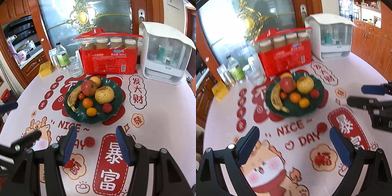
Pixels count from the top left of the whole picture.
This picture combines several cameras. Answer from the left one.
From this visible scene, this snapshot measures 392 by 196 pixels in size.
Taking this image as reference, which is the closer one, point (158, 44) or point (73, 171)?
point (73, 171)

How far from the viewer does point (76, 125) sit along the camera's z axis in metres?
0.306

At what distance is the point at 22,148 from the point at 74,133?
0.246 feet

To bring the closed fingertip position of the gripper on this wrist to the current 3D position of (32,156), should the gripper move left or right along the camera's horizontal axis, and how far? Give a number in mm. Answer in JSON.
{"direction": "left", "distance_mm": 57}

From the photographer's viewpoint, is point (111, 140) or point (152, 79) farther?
point (152, 79)

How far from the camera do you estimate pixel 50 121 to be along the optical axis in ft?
1.074

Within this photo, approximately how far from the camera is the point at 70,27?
0.453 m

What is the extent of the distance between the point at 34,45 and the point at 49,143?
5.589 ft

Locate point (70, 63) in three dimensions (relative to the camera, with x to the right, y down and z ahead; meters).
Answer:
(-0.170, -0.223, 0.543)

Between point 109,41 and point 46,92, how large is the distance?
411 millimetres

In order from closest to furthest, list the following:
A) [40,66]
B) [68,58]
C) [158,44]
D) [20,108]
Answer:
[158,44] → [20,108] → [68,58] → [40,66]

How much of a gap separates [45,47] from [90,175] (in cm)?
82.2

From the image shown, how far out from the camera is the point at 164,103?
319mm

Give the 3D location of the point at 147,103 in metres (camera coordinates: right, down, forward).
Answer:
(0.198, 0.019, 0.332)

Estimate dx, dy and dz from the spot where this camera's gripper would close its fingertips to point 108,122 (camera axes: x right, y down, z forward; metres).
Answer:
(0.038, 0.037, 0.177)

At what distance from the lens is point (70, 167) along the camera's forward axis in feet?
0.673

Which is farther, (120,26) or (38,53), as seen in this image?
(38,53)

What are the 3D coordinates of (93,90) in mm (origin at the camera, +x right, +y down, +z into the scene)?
(-16, -28, 341)

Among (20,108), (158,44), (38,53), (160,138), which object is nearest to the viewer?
(160,138)

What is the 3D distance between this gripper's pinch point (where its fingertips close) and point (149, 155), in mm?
82

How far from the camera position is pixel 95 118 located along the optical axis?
0.305 meters

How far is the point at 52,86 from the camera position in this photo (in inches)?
18.85

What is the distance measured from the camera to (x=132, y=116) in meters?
0.306

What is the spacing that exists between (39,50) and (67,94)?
153.3 centimetres

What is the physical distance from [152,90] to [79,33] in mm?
542

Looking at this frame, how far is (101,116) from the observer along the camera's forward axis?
307 mm

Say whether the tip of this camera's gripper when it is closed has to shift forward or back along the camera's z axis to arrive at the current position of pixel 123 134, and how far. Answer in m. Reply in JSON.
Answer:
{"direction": "back", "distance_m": 0.033}
